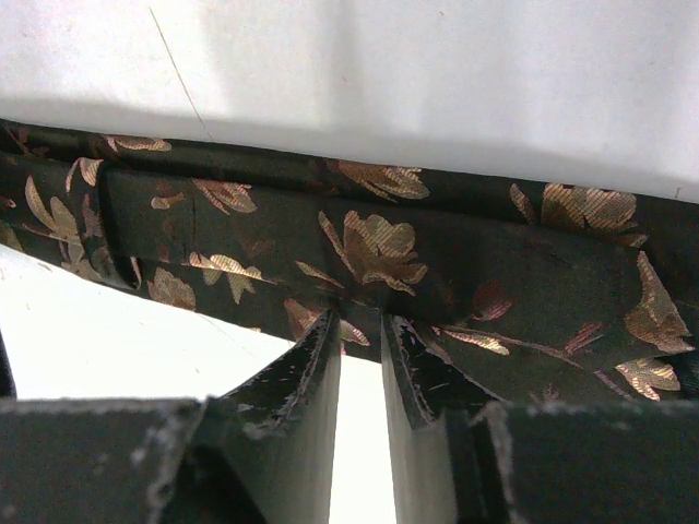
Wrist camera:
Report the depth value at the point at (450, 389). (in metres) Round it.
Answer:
0.08 m
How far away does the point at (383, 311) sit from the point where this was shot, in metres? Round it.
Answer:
0.14 m
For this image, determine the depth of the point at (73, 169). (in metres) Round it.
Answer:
0.15 m
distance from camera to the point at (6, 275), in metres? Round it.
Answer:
0.23 m
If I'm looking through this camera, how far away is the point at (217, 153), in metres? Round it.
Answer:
0.14 m
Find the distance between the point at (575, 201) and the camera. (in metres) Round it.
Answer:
0.11 m
